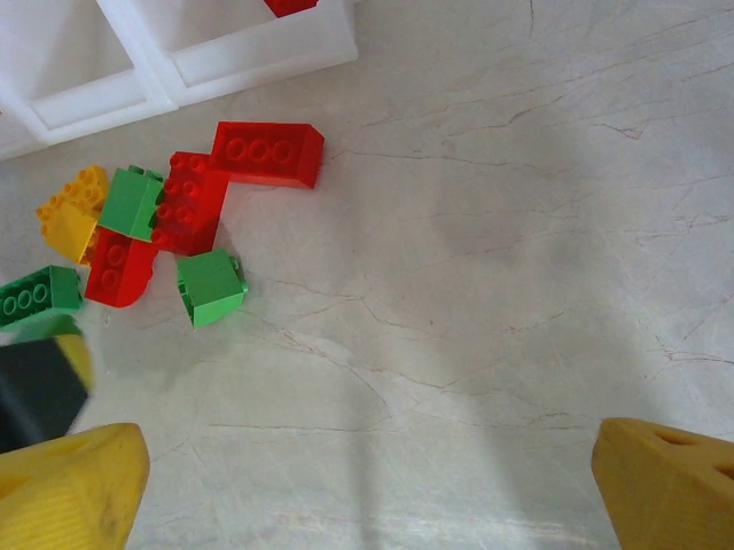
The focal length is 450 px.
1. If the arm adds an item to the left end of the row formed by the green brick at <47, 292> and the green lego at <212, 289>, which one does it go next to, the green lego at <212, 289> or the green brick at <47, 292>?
the green brick
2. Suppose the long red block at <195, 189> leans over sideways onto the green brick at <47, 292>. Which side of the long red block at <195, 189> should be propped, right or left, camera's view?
left
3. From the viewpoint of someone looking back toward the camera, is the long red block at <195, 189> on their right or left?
right
